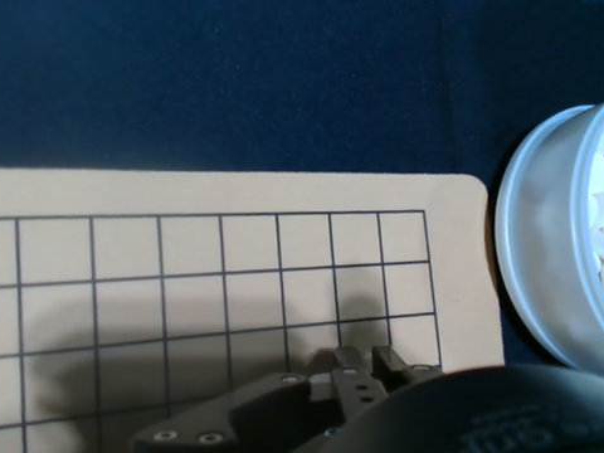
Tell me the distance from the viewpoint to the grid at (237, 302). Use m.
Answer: Somewhere near 0.217 m.
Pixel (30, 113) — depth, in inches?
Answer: Roughly 7.7 in.
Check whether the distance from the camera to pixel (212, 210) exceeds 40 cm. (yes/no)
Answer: No.
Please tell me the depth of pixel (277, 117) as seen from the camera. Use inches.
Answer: I'd say 9.3 in.
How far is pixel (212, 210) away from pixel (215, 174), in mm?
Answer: Roughly 15 mm.
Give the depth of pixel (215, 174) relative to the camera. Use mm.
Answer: It's about 220 mm away.
